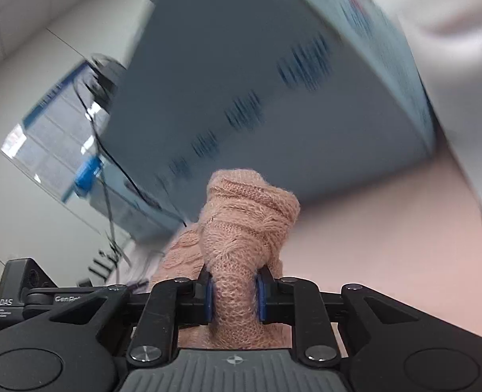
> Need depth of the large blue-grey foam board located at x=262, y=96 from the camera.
241 millimetres, roughly.
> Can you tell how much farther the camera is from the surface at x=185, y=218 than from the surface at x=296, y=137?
Roughly 285 millimetres.
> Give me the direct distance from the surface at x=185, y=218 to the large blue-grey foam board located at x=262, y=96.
Somewhere around 356 millimetres.
